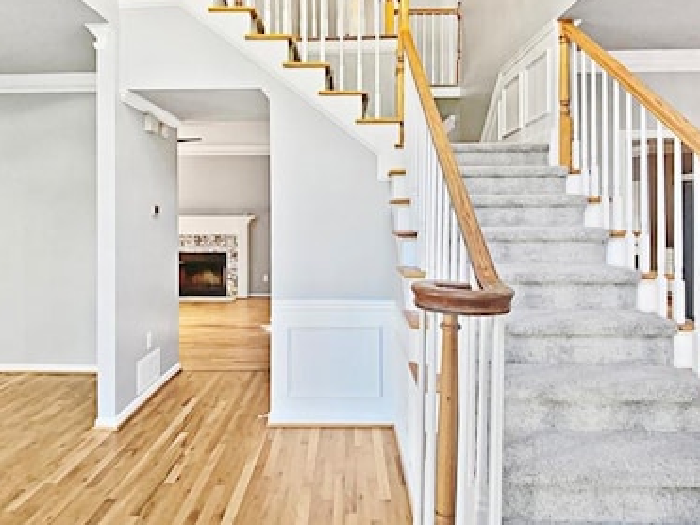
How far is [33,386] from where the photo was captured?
4.48 meters

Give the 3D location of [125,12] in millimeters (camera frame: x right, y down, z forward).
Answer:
(-1499, -1671, 3586)

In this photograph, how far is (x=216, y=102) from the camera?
4100mm

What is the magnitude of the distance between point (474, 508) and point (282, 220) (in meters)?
2.50

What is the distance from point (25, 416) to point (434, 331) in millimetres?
3445

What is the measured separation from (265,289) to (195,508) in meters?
6.91

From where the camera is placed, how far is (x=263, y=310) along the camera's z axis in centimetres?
815

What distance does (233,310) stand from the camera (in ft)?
27.1

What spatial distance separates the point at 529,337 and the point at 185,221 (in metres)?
7.74

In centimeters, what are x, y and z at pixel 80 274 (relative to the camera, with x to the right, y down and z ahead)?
(-234, 10, 478)

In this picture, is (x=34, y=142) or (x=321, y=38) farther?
(x=34, y=142)

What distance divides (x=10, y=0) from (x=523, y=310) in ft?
10.4

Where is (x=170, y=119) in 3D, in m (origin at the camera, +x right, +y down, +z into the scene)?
(-1.48, -1.18, 4.50)

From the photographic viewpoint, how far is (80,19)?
11.0 ft

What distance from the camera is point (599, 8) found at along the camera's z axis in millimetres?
3060

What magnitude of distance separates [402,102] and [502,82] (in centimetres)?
146

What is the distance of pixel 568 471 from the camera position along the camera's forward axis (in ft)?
6.38

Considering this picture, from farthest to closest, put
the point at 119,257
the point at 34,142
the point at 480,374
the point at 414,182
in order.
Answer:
the point at 34,142 → the point at 119,257 → the point at 414,182 → the point at 480,374

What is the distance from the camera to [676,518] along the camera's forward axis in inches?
76.6

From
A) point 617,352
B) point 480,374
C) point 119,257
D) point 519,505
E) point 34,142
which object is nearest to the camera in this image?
point 480,374

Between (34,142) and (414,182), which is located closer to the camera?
(414,182)

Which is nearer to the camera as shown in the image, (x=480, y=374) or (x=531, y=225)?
(x=480, y=374)

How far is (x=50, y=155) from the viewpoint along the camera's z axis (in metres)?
4.73
